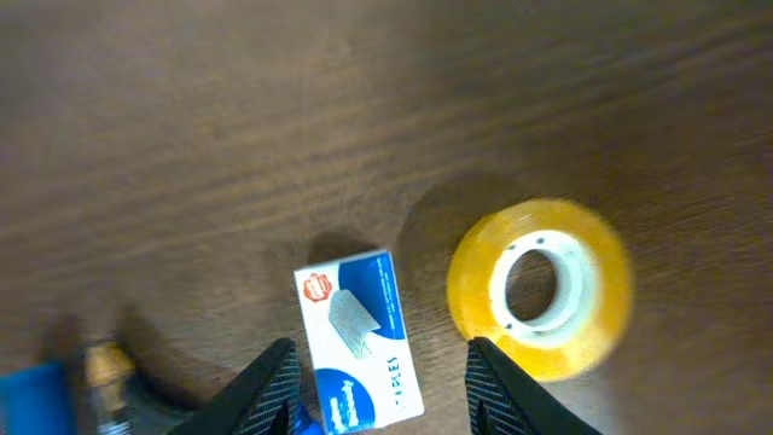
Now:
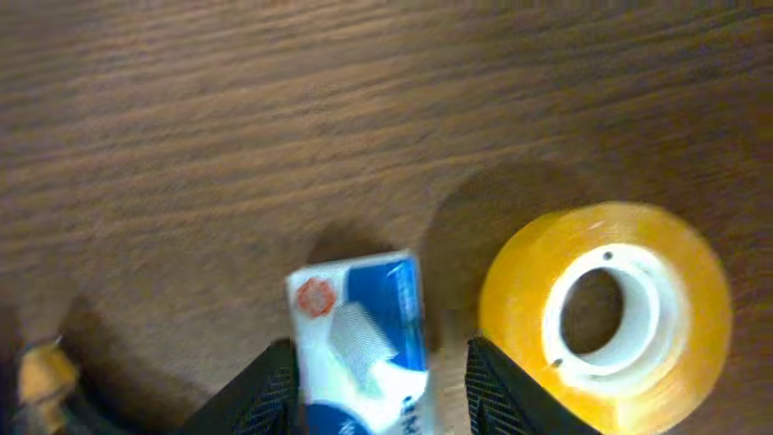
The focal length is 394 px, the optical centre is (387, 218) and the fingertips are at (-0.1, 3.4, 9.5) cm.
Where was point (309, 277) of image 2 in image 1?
[310, 273]
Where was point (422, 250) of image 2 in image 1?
[397, 247]
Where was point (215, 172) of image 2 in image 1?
[231, 198]
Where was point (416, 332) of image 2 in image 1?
[396, 309]
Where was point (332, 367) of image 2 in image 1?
[333, 339]
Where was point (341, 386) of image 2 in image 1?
[341, 353]
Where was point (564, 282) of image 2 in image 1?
[506, 263]
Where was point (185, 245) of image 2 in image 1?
[210, 257]
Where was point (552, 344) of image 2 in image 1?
[502, 313]
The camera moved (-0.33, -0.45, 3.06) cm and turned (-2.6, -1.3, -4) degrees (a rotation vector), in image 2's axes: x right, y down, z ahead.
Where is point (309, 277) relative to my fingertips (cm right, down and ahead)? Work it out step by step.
Match in image 1: (310, 273)
Lens distortion: small
Corrected for the turn = (310, 273) rotated by (2.6, 1.3, 4) degrees = (317, 250)
Shift in y = 250 − 277 = -27 px
Pixels from centre = 250 − 218 = 32 px
Depth = (focal length × move down − pixels from centre × move ahead) ÷ shift = (394 × (-0.45) − 32 × 3.06) ÷ (-27) = (-177.3 − 97.92) ÷ (-27) = -275.22 ÷ (-27) = 10.2 cm
Right of the camera = (x − centre x) × depth ÷ focal length = (309 − 387) × 10.2 ÷ 394 = -2.0 cm
Down from the camera = (y − centre y) × depth ÷ focal length = (277 − 218) × 10.2 ÷ 394 = 1.5 cm
Offset = (right, down, depth) − fingertips = (-2.0, 1.5, 10.2) − (-0.1, 3.4, 9.5) = (-1.9, -1.9, 0.7) cm
Would closing now pinch that exact spot? maybe
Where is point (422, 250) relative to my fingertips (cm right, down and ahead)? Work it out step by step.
Match in image 1: (397, 247)
Lens distortion: small
Corrected for the turn = (397, 247) rotated by (2.6, 1.3, 4) degrees = (404, 230)
Shift in y = 230 − 250 = -20 px
Pixels from centre = 230 − 218 = 12 px
Depth = (focal length × move down − pixels from centre × move ahead) ÷ shift = (394 × (-0.45) − 12 × 3.06) ÷ (-20) = (-177.3 − 36.72) ÷ (-20) = -214.02 ÷ (-20) = 10.7 cm
Right of the camera = (x − centre x) × depth ÷ focal length = (422 − 387) × 10.7 ÷ 394 = 1.0 cm
Down from the camera = (y − centre y) × depth ÷ focal length = (250 − 218) × 10.7 ÷ 394 = 0.9 cm
Offset = (right, down, depth) − fingertips = (1.0, 0.9, 10.7) − (-0.1, 3.4, 9.5) = (1.1, -2.5, 1.2) cm
Would closing now pinch that exact spot? no
